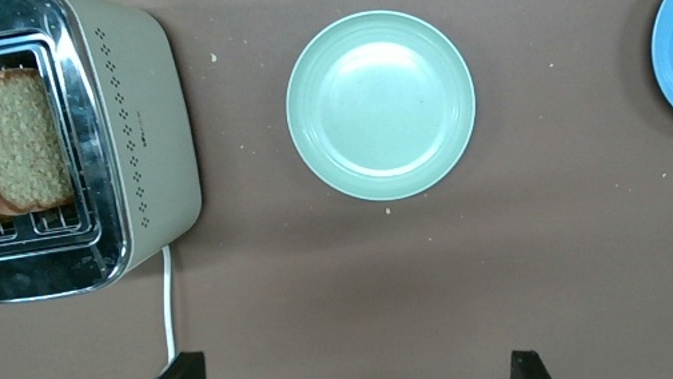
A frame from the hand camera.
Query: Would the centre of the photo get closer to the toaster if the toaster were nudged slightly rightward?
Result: Yes
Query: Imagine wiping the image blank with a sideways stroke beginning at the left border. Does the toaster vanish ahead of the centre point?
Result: Yes
